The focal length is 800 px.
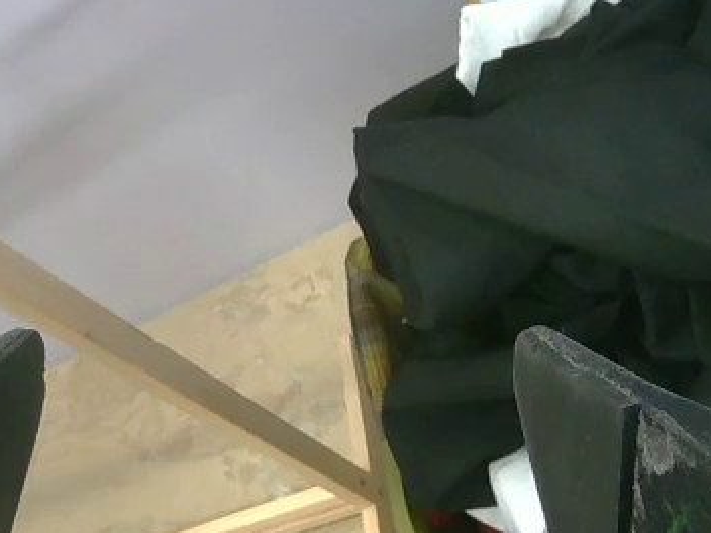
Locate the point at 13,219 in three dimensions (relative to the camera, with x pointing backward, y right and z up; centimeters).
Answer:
(-70.4, -31.5, 4.4)

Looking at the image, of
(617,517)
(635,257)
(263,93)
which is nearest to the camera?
(617,517)

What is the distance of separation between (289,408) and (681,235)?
0.465 meters

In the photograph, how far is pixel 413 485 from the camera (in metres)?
0.380

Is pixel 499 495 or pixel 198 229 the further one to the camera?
pixel 198 229

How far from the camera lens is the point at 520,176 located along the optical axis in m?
0.295

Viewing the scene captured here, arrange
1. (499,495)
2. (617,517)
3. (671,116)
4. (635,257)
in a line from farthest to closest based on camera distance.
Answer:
(499,495) → (671,116) → (635,257) → (617,517)

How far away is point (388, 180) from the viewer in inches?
13.12

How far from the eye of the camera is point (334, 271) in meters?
0.730

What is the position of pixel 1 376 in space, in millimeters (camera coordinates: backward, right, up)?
(-122, -57, -18)

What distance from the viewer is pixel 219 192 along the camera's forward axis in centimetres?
71.1

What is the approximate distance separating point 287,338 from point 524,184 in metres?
0.453

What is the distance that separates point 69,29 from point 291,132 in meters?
0.197

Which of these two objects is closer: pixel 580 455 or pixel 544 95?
pixel 580 455

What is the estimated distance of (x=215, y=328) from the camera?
2.534ft

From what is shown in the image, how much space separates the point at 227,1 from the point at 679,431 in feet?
1.729

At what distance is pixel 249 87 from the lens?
626mm

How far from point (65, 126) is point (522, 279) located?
1.476 feet

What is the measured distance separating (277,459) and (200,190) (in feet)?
0.962

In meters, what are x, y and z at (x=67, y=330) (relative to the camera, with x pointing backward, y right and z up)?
(-0.357, -0.133, -0.030)

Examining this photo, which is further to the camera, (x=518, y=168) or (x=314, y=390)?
(x=314, y=390)

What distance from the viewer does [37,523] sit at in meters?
0.768

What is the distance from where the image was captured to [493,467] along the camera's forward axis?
36.9 cm
